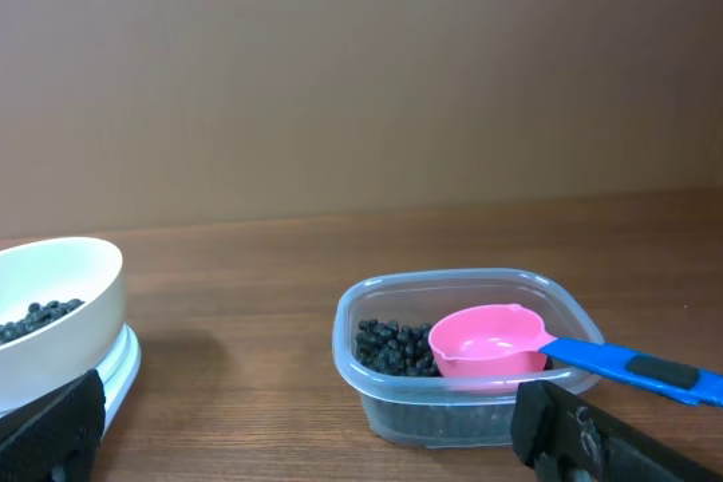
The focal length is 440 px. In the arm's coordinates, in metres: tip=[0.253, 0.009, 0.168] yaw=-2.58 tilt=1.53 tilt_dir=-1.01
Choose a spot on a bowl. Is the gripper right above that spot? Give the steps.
Bowl: pixel (7, 322)
Where the gripper would land: below the image
Error right in the image ≈ -0.287 m
Error up in the image ≈ 0.234 m
Image right, in the arm's axes = (cos(yaw), sin(yaw)) = (cos(-2.58), sin(-2.58)) = (-0.846, -0.533)
Image up, in the arm's axes = (-sin(yaw), cos(yaw)) = (0.533, -0.846)
Move = error right × image right + error up × image up = -0.287 × (-0.846, -0.533) + 0.234 × (0.533, -0.846) = (0.368, -0.045) m
Target = tip + move = (0.253, 0.009) + (0.368, -0.045) = (0.621, -0.036) m
Distance to move = √(0.368² + (-0.045)²) = 0.371 m
Lined up (within 0.02 m)? 0.371 ≥ 0.02, so no
